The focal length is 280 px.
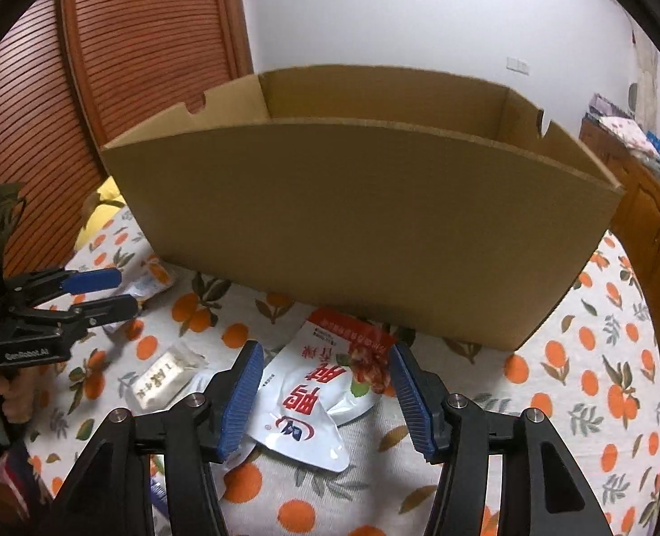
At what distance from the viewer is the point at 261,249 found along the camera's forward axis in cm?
15.8

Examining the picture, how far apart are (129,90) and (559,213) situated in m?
0.994

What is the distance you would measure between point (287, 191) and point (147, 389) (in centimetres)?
14.2

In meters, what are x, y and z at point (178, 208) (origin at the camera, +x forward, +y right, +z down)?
(0.156, -0.096, -0.039)

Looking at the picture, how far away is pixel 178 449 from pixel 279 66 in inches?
91.74

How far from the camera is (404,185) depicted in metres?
0.095

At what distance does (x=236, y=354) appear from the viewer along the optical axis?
0.164 metres

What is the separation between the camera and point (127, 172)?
0.146m

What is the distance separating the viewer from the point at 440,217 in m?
0.100

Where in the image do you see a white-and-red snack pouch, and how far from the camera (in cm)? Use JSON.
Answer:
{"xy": [319, 391], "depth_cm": 12.8}

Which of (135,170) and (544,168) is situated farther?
(135,170)

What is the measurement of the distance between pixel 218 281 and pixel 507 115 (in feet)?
1.038

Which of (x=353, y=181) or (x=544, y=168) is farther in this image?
(x=353, y=181)

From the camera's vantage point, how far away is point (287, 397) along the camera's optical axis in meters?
0.131

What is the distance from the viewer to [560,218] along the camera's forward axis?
0.250ft

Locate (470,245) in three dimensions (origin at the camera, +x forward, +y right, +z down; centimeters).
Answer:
(10.4, 5.8, -1.0)

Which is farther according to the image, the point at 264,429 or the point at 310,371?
the point at 310,371

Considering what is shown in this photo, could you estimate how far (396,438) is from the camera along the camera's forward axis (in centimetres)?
12.2
